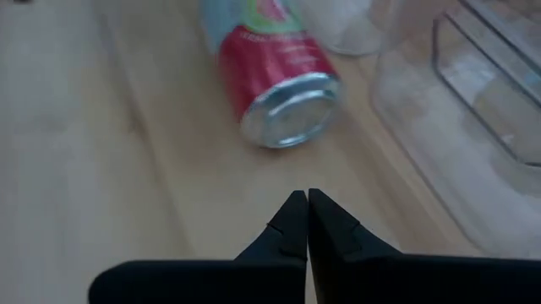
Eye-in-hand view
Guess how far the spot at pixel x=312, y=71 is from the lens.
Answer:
15.8 centimeters
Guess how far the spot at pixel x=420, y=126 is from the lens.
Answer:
19.7 centimeters
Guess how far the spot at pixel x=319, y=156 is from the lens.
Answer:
19.1 centimeters
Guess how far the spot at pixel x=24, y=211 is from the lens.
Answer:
18.3 centimeters
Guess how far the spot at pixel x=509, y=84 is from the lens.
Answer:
20.8 centimeters
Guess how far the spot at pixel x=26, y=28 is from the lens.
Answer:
25.4 centimeters
